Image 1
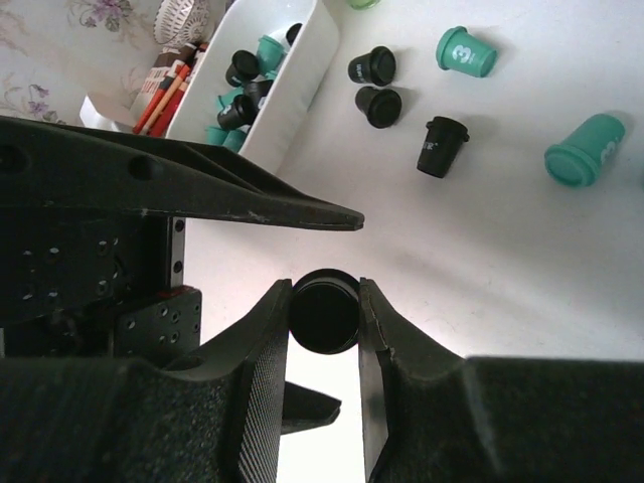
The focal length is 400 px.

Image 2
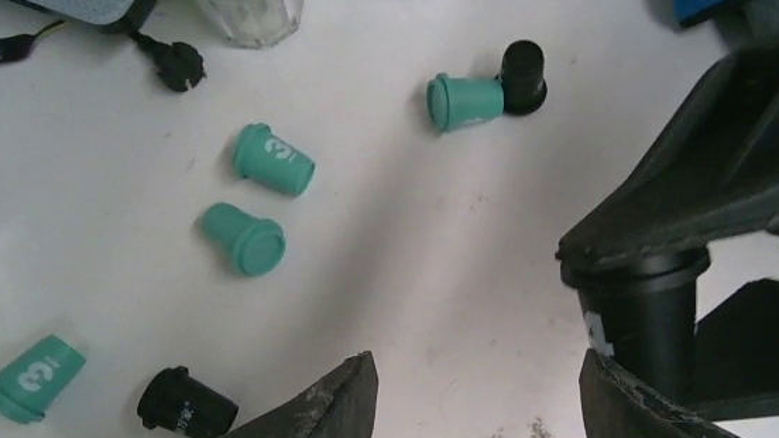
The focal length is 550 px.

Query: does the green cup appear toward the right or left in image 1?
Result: right
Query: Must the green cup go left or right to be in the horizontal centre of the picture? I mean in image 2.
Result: right
